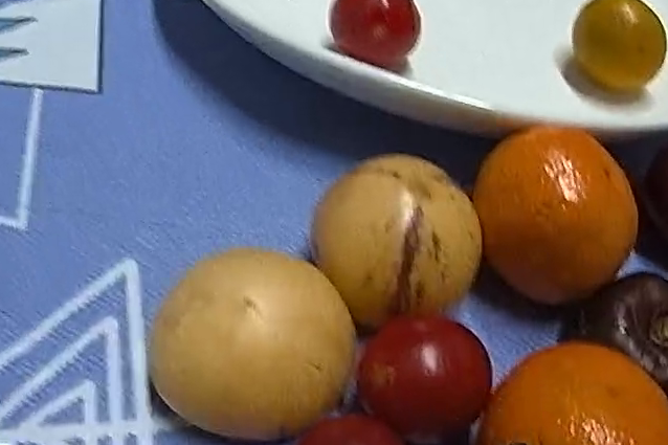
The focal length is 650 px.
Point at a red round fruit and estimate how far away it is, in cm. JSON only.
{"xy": [427, 376], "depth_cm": 13.2}
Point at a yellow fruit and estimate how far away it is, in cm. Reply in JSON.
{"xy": [619, 45], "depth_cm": 19.3}
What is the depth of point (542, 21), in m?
0.241
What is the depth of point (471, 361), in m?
0.135
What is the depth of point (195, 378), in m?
0.134
